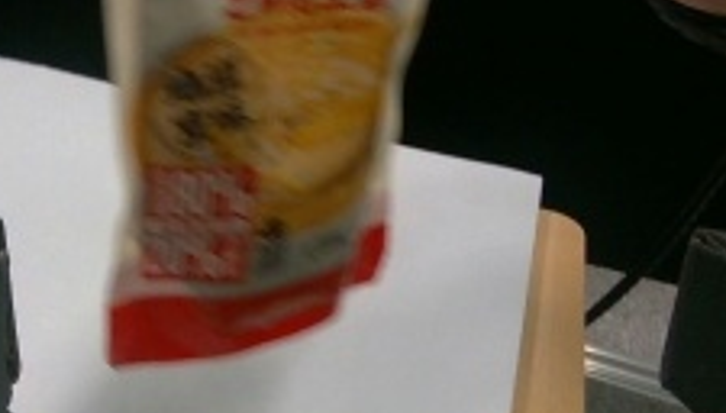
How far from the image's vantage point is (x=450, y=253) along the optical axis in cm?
43.3

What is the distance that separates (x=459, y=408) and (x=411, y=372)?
28mm

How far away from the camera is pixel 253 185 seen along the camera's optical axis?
15.5 cm

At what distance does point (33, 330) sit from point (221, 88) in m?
0.232

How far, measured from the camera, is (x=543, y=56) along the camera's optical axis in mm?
1052

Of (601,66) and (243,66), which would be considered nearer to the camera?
(243,66)

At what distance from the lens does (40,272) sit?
356 millimetres

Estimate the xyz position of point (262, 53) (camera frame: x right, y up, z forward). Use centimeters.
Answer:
(-2.1, 3.2, 14.5)

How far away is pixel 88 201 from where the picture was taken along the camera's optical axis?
0.424 m

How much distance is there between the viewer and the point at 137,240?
0.152 metres

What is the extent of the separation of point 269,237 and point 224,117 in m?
0.032

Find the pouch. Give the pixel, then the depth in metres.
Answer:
(266, 101), 0.149 metres

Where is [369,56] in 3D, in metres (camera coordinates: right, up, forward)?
(0.001, 0.034, 0.160)

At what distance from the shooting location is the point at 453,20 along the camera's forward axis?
1046mm

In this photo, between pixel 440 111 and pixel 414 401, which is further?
pixel 440 111

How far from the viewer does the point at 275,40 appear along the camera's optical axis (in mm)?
145

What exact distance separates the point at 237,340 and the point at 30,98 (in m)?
0.456

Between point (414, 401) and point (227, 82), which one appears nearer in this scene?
point (227, 82)
